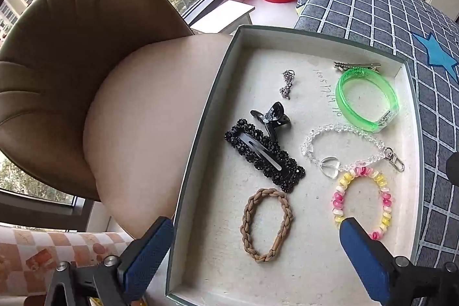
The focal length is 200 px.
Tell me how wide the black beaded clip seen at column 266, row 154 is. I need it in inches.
1

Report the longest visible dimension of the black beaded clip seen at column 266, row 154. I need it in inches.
3

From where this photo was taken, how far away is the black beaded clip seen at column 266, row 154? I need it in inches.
7

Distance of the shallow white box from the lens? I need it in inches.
6

